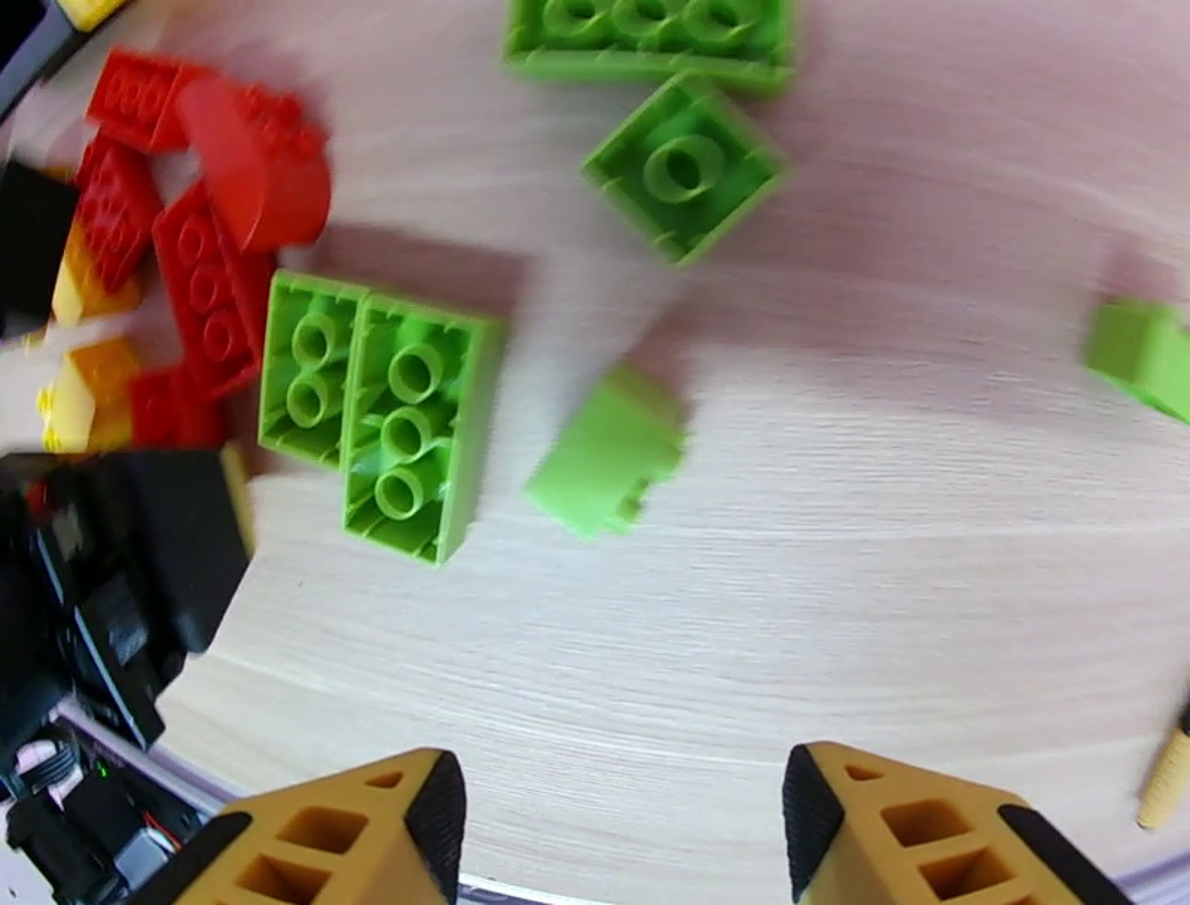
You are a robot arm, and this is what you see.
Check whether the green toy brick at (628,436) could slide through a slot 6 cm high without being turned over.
Yes.
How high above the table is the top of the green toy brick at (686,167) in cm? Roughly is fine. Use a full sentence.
The top of the green toy brick at (686,167) is 2 cm above the table.
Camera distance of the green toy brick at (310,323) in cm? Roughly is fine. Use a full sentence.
The camera sees the green toy brick at (310,323) at a depth of 14 cm.
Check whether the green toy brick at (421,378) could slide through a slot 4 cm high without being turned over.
Yes.
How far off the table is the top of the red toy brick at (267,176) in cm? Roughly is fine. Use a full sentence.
Measured up from the table, the highest point of the red toy brick at (267,176) is at 3 cm.
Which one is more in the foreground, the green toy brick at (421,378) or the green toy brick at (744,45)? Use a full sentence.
Comparing the green toy brick at (421,378) with the green toy brick at (744,45), the nearer to the camera is the green toy brick at (744,45).
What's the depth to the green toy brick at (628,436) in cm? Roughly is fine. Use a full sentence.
The camera sees the green toy brick at (628,436) at a depth of 13 cm.
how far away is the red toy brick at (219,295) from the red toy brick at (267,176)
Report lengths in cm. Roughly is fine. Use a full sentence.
The red toy brick at (267,176) and the red toy brick at (219,295) are 4 cm apart.
